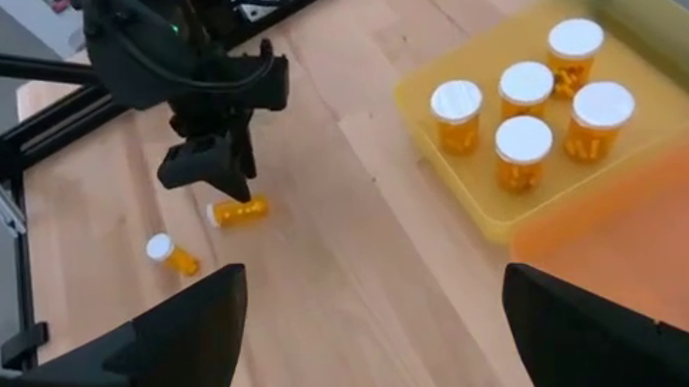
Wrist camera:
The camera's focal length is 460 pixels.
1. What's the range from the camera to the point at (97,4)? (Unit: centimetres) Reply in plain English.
The point at (97,4) is at a depth of 27.4 centimetres.
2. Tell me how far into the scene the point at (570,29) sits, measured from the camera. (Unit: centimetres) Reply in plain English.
The camera is separated from the point at (570,29) by 42.8 centimetres.
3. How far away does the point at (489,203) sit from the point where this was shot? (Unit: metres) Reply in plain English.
The camera sees the point at (489,203) at a depth of 0.441 metres.
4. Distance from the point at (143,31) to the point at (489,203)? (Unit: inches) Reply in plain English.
The 3D distance between the point at (489,203) and the point at (143,31) comes to 12.9 inches.
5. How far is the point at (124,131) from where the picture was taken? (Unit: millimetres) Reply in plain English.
Along the camera's viewing axis, the point at (124,131) is 622 millimetres out.
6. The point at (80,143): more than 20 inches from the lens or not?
yes
